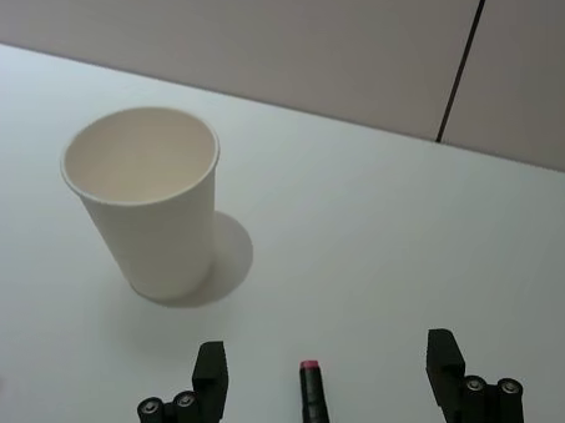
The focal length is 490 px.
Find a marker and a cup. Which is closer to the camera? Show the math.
Marker: at (313, 402), depth ≈ 29.7 cm
Cup: at (139, 167), depth ≈ 33.6 cm
Compare the depths: 29.7 < 33.6
Closer to the camera: marker
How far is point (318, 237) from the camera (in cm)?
40.2
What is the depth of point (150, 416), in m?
0.138
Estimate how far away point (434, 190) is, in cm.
45.2
